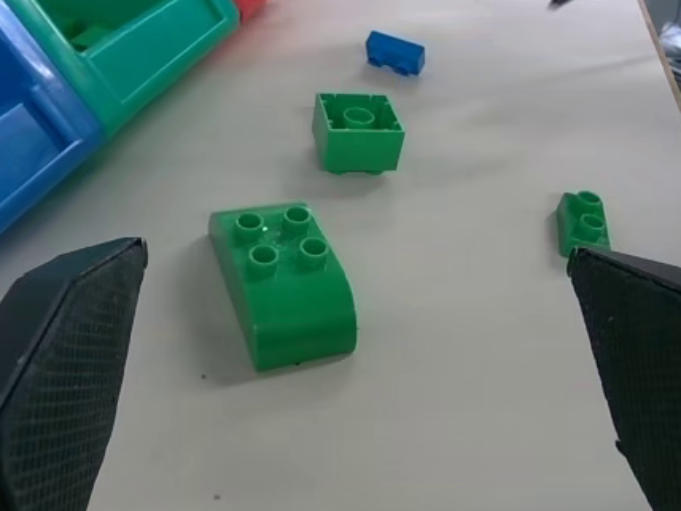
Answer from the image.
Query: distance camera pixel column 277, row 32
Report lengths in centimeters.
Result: 32.6 cm
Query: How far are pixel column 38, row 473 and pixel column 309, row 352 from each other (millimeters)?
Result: 110 mm
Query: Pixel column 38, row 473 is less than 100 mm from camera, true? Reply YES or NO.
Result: YES
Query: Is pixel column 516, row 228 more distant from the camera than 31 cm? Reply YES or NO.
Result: NO
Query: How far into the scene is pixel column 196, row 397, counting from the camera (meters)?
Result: 0.160 m
